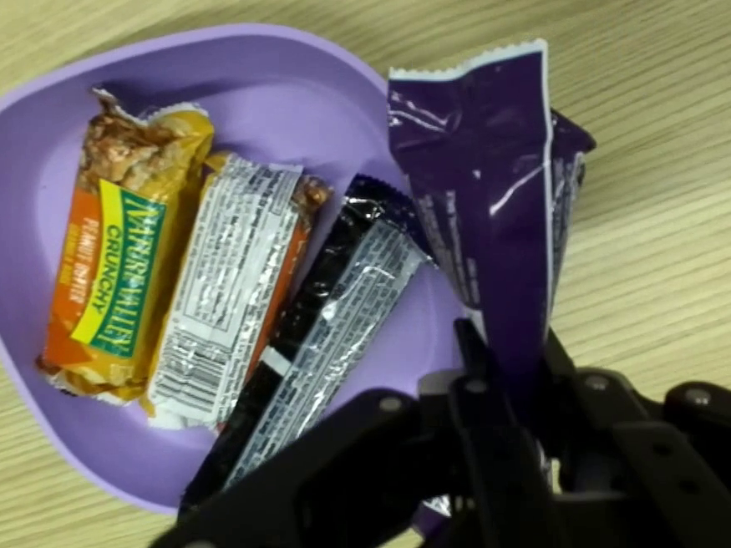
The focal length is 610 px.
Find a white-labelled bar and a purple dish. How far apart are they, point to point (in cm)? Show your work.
White-labelled bar: pixel (227, 287), depth: about 22.6 cm
Purple dish: pixel (276, 109), depth: about 23.2 cm
Offset across the image: about 7.0 cm
Depth offset = 23.2 - 22.6 = 0.6 cm
Straight-line distance = sqrt(offset across the image^2 + depth offset^2) = sqrt(7.0^2 + 0.6^2) = 7.0 cm
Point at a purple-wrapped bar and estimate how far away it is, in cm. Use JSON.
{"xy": [482, 184], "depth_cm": 12.5}
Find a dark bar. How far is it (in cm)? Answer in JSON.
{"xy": [331, 333], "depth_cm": 23.3}
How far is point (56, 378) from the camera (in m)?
0.247
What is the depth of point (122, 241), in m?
0.222
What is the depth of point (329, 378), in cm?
24.0
